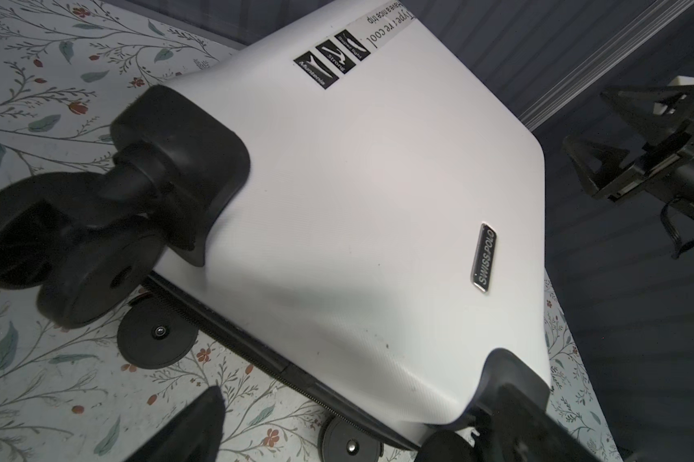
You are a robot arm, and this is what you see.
Q1. Could you estimate how far the small dark badge at pixel (485, 258) is from the camera? In cm, please. Tell me briefly.
A1. About 19.8cm.

Q2. Is the gripper going to be short of the white suitcase at pixel (349, 190) even after moving 5.6cm in the direction it points?
A2. yes

Q3. Up or down in the image to point at the white suitcase at pixel (349, 190)? Tell me briefly.
A3. Direction: up.

Q4. Determine the left-right offset of the white suitcase at pixel (349, 190) from the fingertips. In cm, please. Tell me briefly.
A4. 0.4cm to the left, more or less.

Q5. Does the hand's line of travel pass the small dark badge at pixel (485, 258) at a distance of 4.5cm or less?
A5. no

